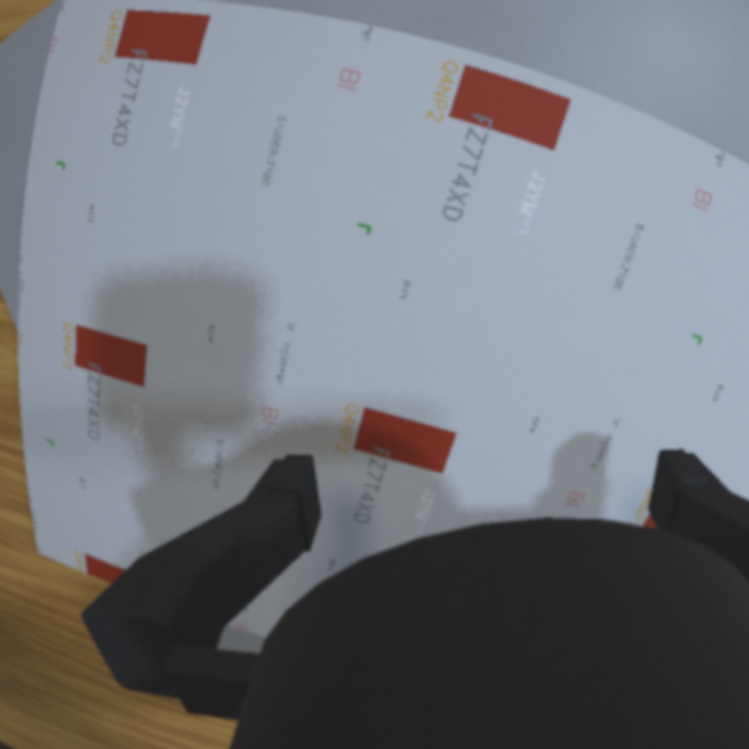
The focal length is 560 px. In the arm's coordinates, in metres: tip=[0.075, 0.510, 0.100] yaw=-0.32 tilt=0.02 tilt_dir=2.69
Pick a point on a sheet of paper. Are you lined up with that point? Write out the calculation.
Sheet of paper: at (411, 295)
Where the gripper would land: (482, 424)
Offset right in the picture ≈ -0.019 m
Offset up in the picture ≈ 0.038 m
Picture right, in the arm's axes = (cos(yaw), sin(yaw)) = (cos(-0.32), sin(-0.32)) = (0.949, -0.315)
Picture up, in the arm's axes = (-sin(yaw), cos(yaw)) = (0.315, 0.949)
Move = offset right · picture right + offset up · picture up = -0.019 · (0.949, -0.315) + 0.038 · (0.315, 0.949) = (-0.006, 0.042) m
New position = tip + move = (0.075, 0.510) + (-0.006, 0.042) = (0.069, 0.552) m
Distance to move = √((-0.006)² + 0.042²) = 0.042 m
Lined up (within 0.02 m)? 0.042 ≥ 0.02, so no
